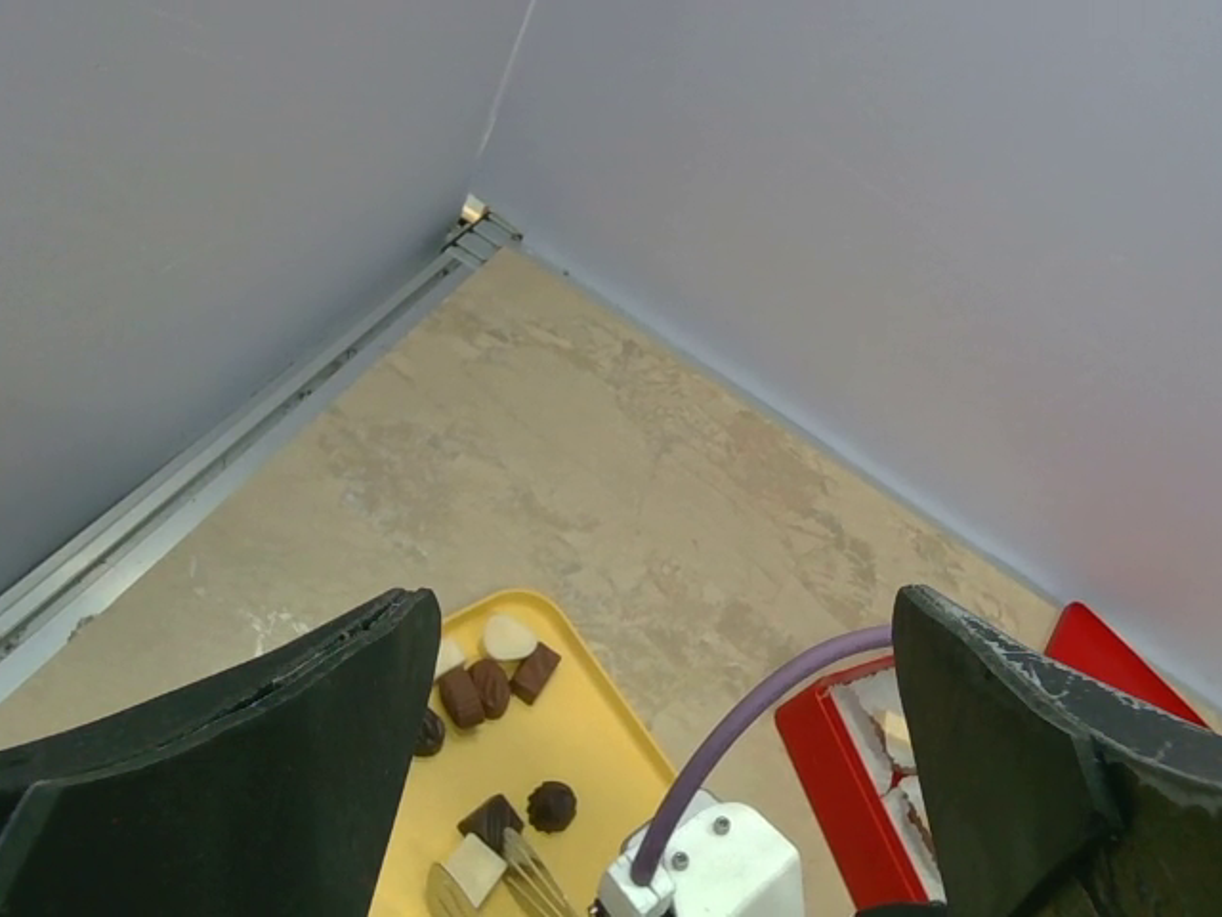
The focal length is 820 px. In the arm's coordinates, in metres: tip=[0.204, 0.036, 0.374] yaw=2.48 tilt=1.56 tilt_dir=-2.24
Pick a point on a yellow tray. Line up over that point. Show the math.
Yellow tray: pixel (571, 736)
Spot straight below the gripper: below the picture
Error right in the picture: about 0.101 m
Error up in the picture: about 0.133 m
Picture right, in the arm's axes = (cos(yaw), sin(yaw)) = (cos(2.48), sin(2.48)) = (-0.789, 0.614)
Picture up, in the arm's axes = (-sin(yaw), cos(yaw)) = (-0.614, -0.789)
Move = error right * picture right + error up * picture up = 0.101 * (-0.789, 0.614) + 0.133 * (-0.614, -0.789) = (-0.161, -0.043) m
Target = tip + move = (0.204, 0.036) + (-0.161, -0.043) = (0.043, -0.007) m
Length of the move = sqrt((-0.161)^2 + (-0.043)^2) = 0.167 m
Lined up to begin with (within 0.02 m)? 0.167 >= 0.02, so no
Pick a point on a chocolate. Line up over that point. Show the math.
Chocolate: pixel (533, 673)
Spot straight below the gripper: below the picture
Error right in the picture: about 0.068 m
Error up in the picture: about 0.162 m
Picture right, in the arm's axes = (cos(yaw), sin(yaw)) = (cos(2.48), sin(2.48)) = (-0.789, 0.614)
Picture up, in the arm's axes = (-sin(yaw), cos(yaw)) = (-0.614, -0.789)
Move = error right * picture right + error up * picture up = 0.068 * (-0.789, 0.614) + 0.162 * (-0.614, -0.789) = (-0.153, -0.086) m
Target = tip + move = (0.204, 0.036) + (-0.153, -0.086) = (0.051, -0.050) m
Length of the move = sqrt((-0.153)^2 + (-0.086)^2) = 0.176 m
Lined up to begin with (within 0.02 m)? 0.176 >= 0.02, so no
